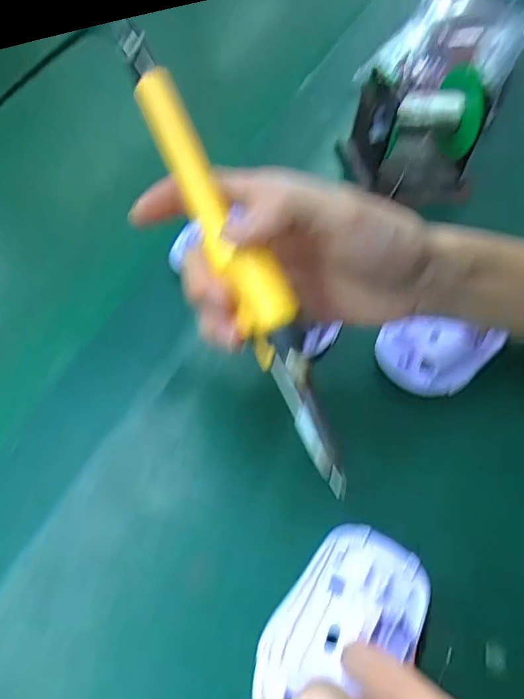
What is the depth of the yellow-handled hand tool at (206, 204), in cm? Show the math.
Edge pixels: (128, 18), (344, 488)
Real size across the view ≈ 24.2 cm
Size in the image = sqrt((344 - 128)^2 + (488 - 18)^2) = 517 px
Focal length ≈ 520 px
Depth = focal length * real size / size in the image = 520 * 24.2 / 517 = 24.3 cm
